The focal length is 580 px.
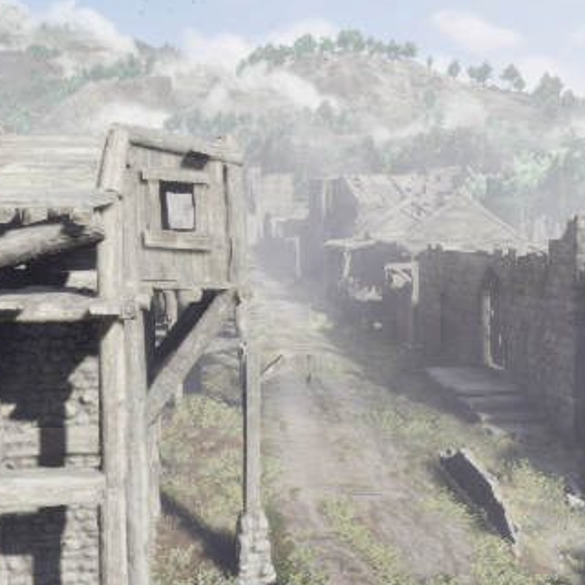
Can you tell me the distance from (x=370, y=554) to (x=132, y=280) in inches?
303

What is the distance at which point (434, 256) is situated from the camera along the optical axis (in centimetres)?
2825

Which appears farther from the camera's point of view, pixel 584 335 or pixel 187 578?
pixel 584 335

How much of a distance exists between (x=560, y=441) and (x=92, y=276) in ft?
50.1

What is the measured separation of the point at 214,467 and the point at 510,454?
869 centimetres

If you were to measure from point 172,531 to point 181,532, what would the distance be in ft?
0.73

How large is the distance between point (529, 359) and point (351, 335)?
13502mm

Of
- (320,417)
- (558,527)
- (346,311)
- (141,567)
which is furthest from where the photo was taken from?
(346,311)

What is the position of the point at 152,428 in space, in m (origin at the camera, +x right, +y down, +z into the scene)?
(-3.36, 3.14, 14.00)

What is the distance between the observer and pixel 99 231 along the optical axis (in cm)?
869

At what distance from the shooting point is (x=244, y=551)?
1241cm

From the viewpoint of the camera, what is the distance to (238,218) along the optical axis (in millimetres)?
11450

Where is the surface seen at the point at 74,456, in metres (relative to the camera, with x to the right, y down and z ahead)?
(-4.23, 3.08, 11.29)

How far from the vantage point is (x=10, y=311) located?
8615 millimetres

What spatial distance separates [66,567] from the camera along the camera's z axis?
1150cm

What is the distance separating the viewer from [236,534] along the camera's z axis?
42.1 ft

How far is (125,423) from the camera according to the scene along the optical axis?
367 inches

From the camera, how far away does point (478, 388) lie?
72.1ft

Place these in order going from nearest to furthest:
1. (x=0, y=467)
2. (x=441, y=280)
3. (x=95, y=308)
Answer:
(x=95, y=308) → (x=0, y=467) → (x=441, y=280)

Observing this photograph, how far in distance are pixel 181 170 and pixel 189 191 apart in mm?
4429

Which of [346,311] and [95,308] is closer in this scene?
[95,308]

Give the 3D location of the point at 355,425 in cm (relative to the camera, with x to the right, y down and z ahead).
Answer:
(190, 410, 1966)
